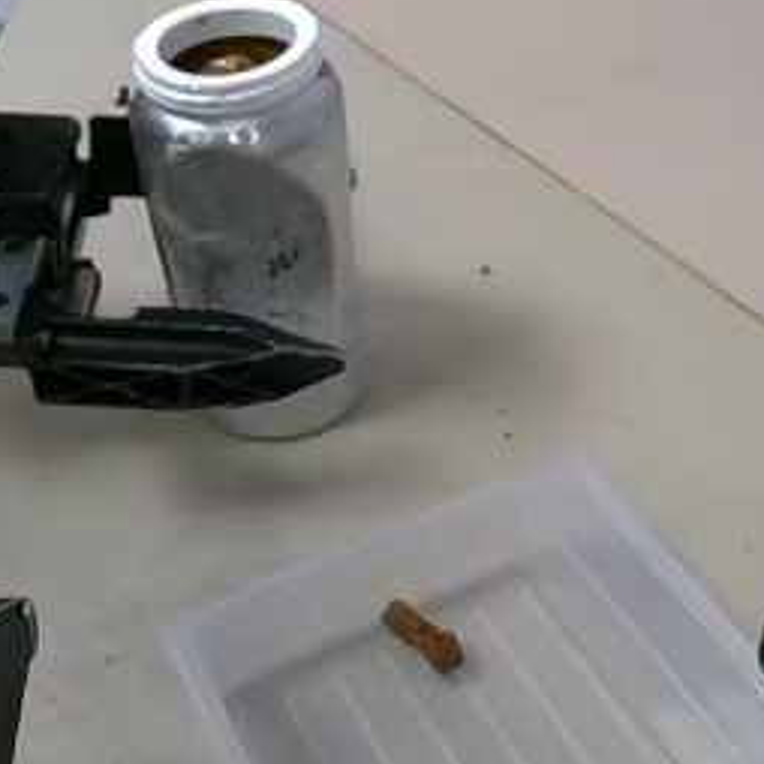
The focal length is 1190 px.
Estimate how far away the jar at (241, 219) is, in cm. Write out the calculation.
True size: about 5.0 cm
Endpoints: (155, 227), (350, 209)
Size in the image = sqrt((350 - 155)^2 + (227 - 209)^2) = 196 px
Distance from the camera = focal length * true size / size in the image = 1190 * 5.0 / 196 = 30.4 cm
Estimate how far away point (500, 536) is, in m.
0.304
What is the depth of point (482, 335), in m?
0.364
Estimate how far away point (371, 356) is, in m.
0.363
